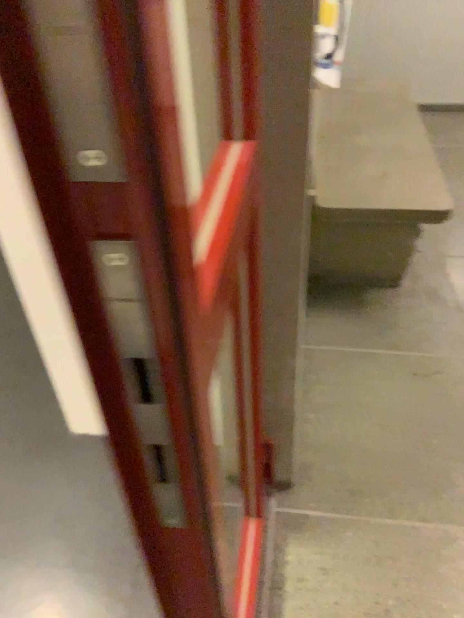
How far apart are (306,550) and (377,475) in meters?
0.32

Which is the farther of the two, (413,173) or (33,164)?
(413,173)

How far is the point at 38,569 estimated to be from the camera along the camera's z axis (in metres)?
1.37

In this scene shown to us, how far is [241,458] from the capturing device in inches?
47.8

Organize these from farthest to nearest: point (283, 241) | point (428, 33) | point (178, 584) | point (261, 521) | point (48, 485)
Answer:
point (428, 33) > point (48, 485) > point (261, 521) > point (283, 241) > point (178, 584)

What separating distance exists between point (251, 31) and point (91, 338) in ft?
1.72

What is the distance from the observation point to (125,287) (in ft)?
1.13

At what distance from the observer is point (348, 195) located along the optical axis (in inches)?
79.0

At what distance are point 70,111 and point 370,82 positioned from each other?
10.9 ft

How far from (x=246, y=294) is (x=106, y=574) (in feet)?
2.82

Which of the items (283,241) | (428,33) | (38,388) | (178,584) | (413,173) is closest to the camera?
(178,584)

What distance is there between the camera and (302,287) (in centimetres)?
216

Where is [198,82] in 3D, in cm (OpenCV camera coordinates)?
(-5, -35, 84)

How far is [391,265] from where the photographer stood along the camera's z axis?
2.24 metres

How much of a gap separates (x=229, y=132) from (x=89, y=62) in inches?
19.6

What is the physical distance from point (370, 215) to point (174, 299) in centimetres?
173

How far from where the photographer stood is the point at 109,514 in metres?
1.48

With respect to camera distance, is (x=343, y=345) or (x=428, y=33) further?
(x=428, y=33)

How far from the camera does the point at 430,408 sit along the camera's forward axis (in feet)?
5.71

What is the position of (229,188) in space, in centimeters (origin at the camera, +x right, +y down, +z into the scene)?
(0, -14, 66)

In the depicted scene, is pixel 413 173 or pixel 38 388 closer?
pixel 38 388

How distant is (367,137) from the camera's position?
2.46 metres

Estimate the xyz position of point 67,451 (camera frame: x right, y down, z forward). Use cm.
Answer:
(-52, 48, 167)
